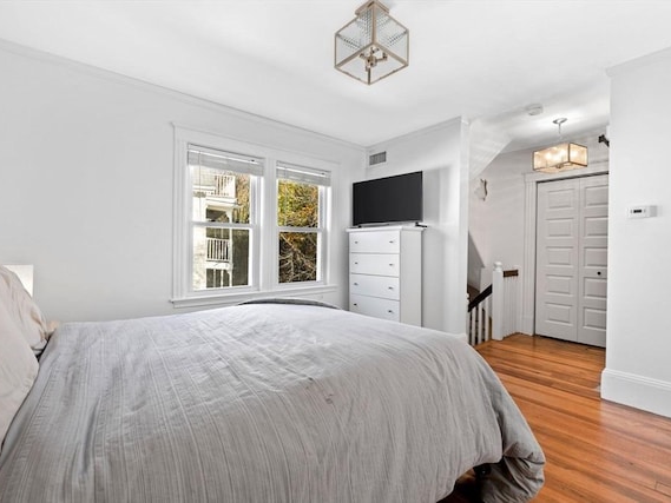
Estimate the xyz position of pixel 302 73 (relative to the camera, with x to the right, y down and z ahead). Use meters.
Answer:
(-0.27, -1.40, 2.62)

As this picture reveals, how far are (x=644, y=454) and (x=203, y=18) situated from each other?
356 centimetres

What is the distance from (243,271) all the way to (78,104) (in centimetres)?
195

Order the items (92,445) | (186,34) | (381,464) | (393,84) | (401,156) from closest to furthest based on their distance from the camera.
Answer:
(92,445) → (381,464) → (186,34) → (393,84) → (401,156)

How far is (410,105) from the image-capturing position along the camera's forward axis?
3.22 m

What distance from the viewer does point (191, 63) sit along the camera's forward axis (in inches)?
96.4

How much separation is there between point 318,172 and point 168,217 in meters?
1.85

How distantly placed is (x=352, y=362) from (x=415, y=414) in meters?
0.27

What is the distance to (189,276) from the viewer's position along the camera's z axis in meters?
3.04

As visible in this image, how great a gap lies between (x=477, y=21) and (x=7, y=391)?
8.96 ft

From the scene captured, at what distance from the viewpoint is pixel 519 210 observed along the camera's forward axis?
15.6 ft

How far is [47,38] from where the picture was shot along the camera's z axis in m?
2.15

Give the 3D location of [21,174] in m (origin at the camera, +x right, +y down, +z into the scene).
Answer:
(-2.19, -0.53, 2.23)

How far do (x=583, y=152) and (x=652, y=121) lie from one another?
111 cm

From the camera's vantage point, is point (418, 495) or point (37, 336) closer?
point (418, 495)

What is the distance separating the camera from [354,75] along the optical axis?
7.19 feet

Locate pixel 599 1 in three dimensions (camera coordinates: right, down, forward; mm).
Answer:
(1480, -1405, 1931)

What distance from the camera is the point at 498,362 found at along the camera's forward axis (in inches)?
137

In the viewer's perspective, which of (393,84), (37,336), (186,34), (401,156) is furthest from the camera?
(401,156)

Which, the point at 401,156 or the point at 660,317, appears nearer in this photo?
the point at 660,317

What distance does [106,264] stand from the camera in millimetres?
2549

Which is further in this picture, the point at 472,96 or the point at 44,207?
the point at 472,96

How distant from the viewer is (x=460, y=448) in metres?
1.24
